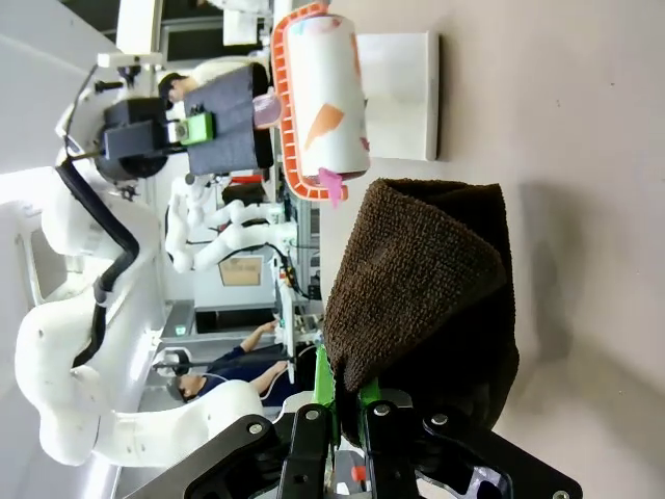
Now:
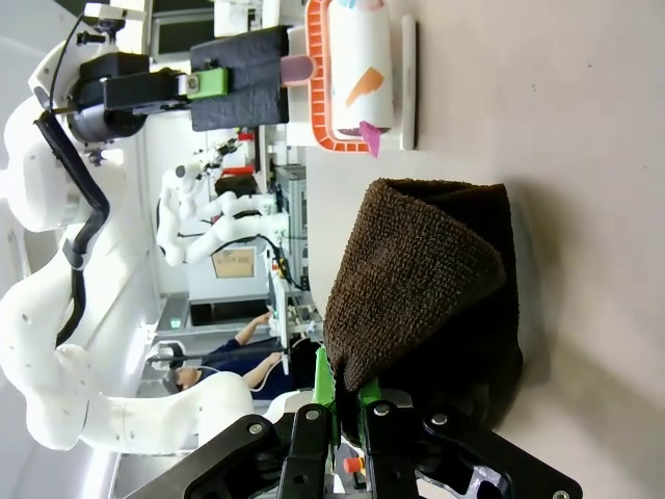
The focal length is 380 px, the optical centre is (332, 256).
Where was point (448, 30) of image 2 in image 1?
[468, 44]
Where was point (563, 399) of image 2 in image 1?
[580, 397]
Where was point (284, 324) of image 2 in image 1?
[290, 333]
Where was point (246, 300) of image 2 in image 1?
[252, 309]
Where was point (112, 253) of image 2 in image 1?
hidden
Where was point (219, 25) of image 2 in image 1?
[228, 34]
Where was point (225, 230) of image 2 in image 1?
[234, 238]
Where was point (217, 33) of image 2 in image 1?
[226, 42]
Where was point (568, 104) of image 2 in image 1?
[586, 117]
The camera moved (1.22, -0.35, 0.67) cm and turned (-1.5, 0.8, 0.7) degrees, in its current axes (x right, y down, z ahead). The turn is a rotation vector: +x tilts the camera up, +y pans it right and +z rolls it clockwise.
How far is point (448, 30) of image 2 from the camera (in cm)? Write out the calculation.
Same point in image 1: (468, 44)
Lens distortion: too large to triangulate
Estimated depth ≈ 21.2 cm
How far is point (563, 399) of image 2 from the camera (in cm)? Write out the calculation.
Same point in image 1: (580, 397)
Lens distortion: too large to triangulate
Estimated depth ≈ 14.6 cm
